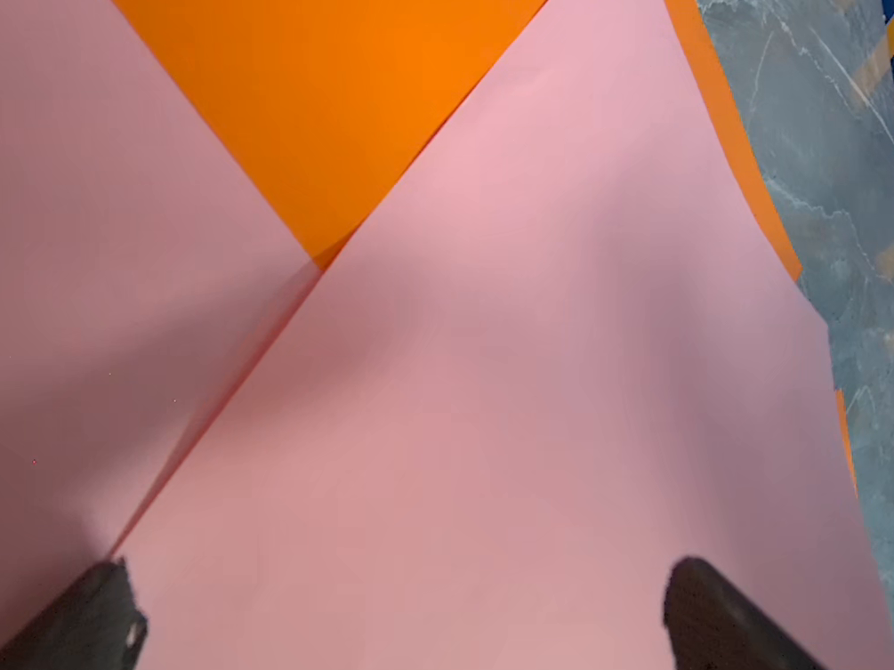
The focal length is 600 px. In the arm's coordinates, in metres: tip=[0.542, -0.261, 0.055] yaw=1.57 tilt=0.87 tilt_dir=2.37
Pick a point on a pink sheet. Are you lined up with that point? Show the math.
Pink sheet: pixel (491, 376)
Where the gripper would land if lowered straight down: (296, 535)
Offset right in the picture ≈ 0.057 m
Offset up in the picture ≈ 0.027 m
Picture right, in the arm's axes = (cos(yaw), sin(yaw)) = (cos(1.57), sin(1.57)) = (0.001, 1.000)
Picture up, in the arm's axes = (-sin(yaw), cos(yaw)) = (-1.000, 0.001)
Move = offset right · picture right + offset up · picture up = 0.057 · (0.001, 1.000) + 0.027 · (-1.000, 0.001) = (-0.027, 0.057) m
Goal = tip + move = (0.542, -0.261) + (-0.027, 0.057) = (0.515, -0.204) m
Length of the move = √((-0.027)² + 0.057²) = 0.063 m
Lined up (within 0.02 m)? 0.063 ≥ 0.02, so no
